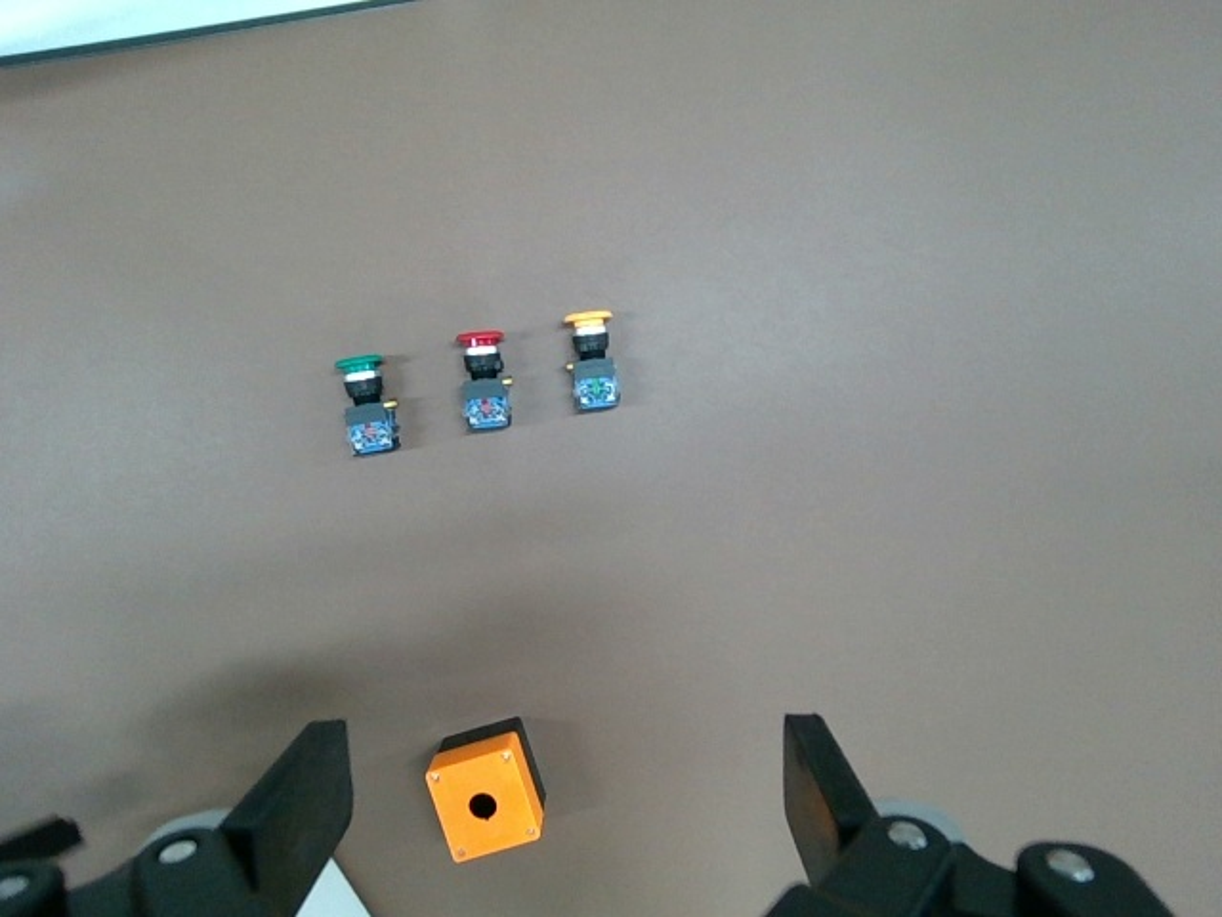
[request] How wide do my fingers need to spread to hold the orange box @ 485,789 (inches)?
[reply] roughly 3.3 in
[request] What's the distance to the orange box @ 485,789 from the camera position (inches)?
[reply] 22.7 in or so.
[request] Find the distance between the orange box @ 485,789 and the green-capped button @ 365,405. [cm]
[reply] Straight line: 31.6 cm.
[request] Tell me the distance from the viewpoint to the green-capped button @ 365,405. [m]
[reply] 0.584 m, roughly.
